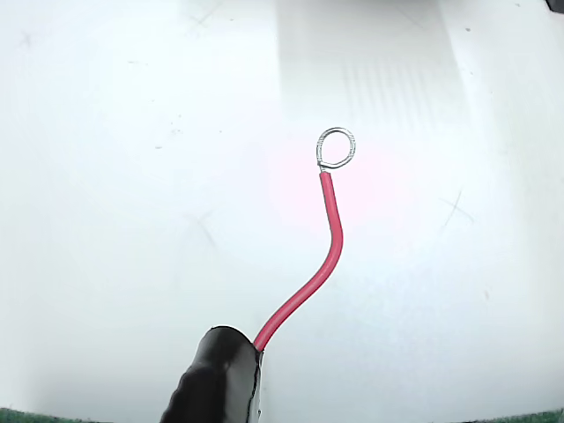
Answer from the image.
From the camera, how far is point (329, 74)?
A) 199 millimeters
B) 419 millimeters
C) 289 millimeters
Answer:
C
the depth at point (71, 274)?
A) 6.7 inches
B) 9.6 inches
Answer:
B
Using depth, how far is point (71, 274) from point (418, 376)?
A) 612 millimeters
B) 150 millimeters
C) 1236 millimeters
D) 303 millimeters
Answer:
B
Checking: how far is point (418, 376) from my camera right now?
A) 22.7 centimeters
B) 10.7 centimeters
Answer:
A
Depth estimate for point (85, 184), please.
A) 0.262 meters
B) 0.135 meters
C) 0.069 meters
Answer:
A
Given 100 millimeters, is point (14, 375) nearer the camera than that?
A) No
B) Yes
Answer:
A
